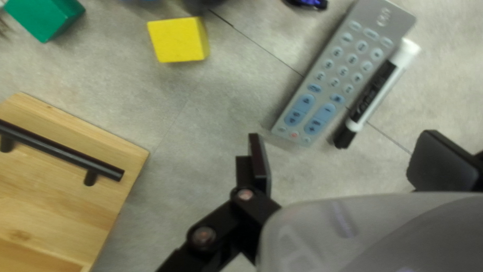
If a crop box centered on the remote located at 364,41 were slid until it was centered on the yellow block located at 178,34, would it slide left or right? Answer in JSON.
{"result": "left"}
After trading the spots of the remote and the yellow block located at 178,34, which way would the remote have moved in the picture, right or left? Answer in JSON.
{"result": "left"}
